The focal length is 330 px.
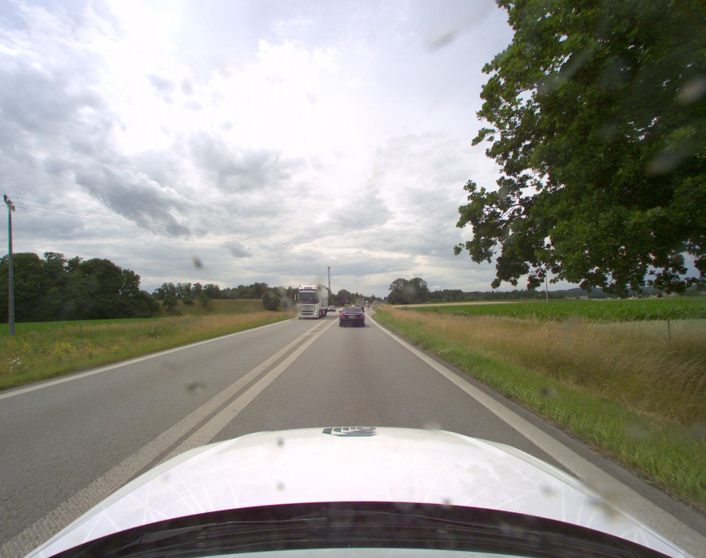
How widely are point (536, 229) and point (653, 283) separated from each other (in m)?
6.44

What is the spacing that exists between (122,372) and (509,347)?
1105 cm

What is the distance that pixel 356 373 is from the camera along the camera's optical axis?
693cm

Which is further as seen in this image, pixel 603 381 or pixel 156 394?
pixel 603 381

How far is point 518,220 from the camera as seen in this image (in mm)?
7954

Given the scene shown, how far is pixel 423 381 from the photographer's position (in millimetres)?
6358

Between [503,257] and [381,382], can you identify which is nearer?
[381,382]

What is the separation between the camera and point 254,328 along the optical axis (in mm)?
22204

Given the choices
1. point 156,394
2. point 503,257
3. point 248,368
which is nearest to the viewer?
point 156,394

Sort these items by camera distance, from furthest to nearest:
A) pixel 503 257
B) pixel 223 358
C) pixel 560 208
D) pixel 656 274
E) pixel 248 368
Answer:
pixel 656 274
pixel 223 358
pixel 503 257
pixel 248 368
pixel 560 208

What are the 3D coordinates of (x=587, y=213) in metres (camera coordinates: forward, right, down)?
(5.15, 3.55, -0.96)

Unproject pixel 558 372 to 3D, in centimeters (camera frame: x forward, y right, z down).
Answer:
(755, 473, 216)

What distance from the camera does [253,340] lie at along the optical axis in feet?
47.2

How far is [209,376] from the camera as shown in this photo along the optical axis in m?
6.84

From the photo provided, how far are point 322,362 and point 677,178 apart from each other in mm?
7254

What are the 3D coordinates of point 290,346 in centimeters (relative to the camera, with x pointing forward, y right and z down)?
(1193, -235, 250)

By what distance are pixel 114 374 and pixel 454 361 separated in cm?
819

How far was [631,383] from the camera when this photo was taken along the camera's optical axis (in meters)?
6.10

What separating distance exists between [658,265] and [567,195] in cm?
754

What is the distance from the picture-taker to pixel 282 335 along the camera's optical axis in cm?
1632

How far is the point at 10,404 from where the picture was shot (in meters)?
4.95

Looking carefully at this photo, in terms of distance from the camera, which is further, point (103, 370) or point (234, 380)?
point (103, 370)

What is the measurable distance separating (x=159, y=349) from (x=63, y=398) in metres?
6.28
